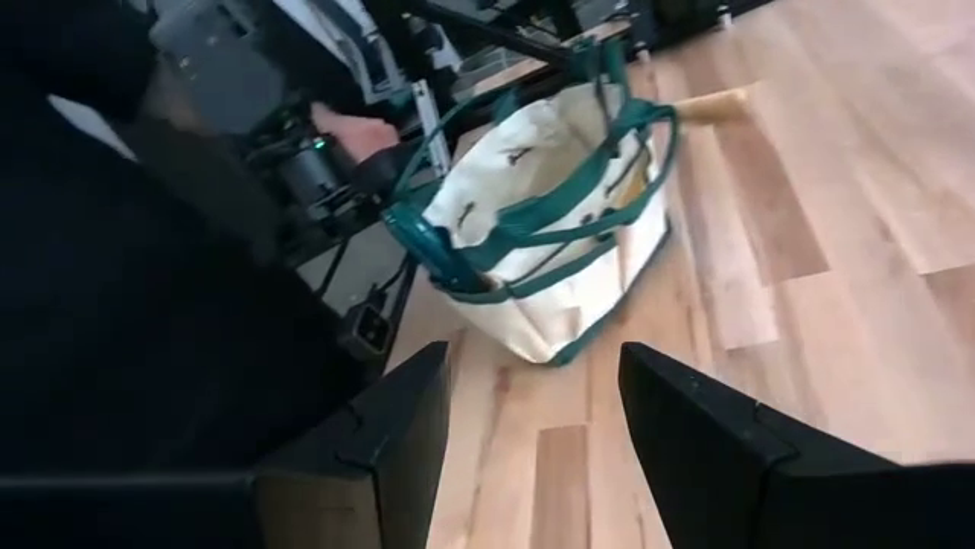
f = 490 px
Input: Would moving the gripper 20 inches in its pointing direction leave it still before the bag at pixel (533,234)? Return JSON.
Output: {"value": false}
